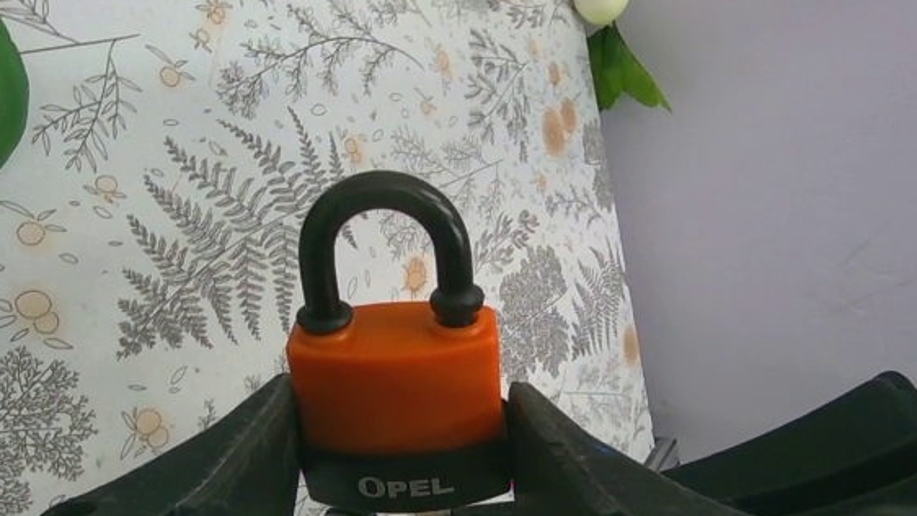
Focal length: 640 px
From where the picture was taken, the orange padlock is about 12.0 cm away.
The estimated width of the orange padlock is 4.1 cm.
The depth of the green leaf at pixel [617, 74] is 60.0 cm.
